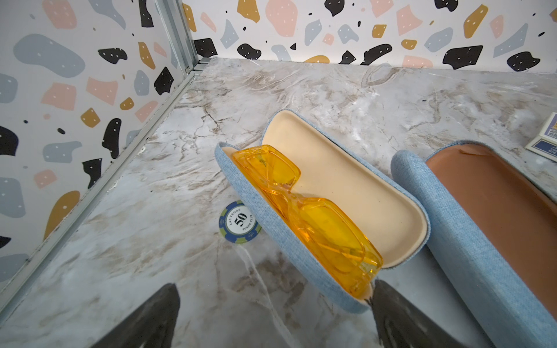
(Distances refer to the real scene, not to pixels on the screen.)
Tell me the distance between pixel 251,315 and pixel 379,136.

The segment joining pixel 251,315 and pixel 379,136 has a length of 220 millimeters.

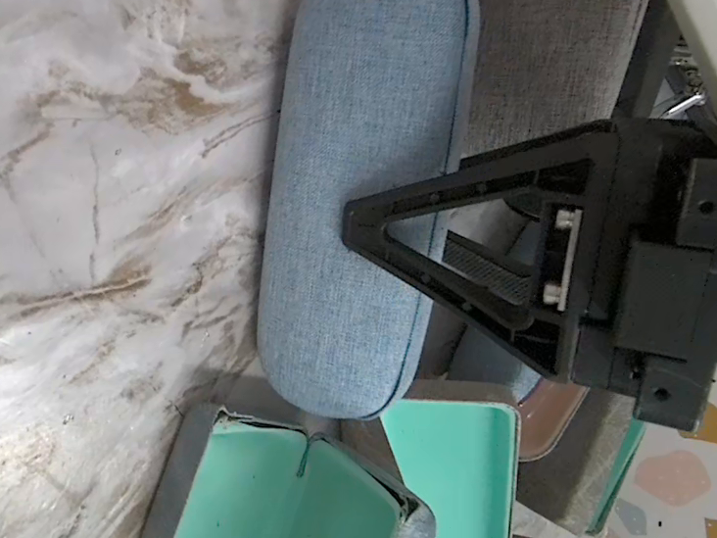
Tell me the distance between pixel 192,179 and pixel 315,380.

The segment joining pixel 192,179 and pixel 315,380 has a length of 86 millimeters.

